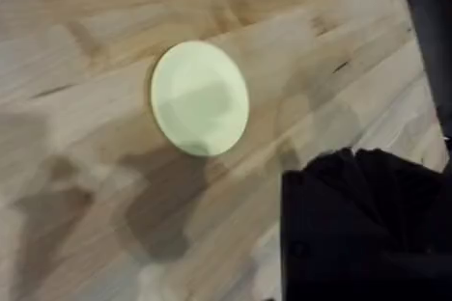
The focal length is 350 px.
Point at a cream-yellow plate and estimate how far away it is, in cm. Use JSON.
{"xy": [200, 93], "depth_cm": 35.1}
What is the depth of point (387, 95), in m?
0.66
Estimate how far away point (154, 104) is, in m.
0.31
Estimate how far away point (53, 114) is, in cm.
26.1
